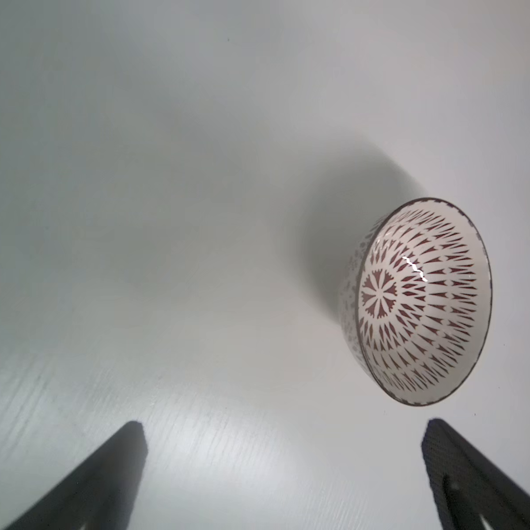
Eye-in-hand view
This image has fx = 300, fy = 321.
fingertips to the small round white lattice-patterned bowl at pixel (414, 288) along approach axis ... 131 millimeters
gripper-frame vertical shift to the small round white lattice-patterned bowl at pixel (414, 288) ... down by 30 millimeters
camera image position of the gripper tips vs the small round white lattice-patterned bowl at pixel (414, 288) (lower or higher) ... lower
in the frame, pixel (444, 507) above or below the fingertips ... below
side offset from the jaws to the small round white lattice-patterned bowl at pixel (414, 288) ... right by 100 millimeters
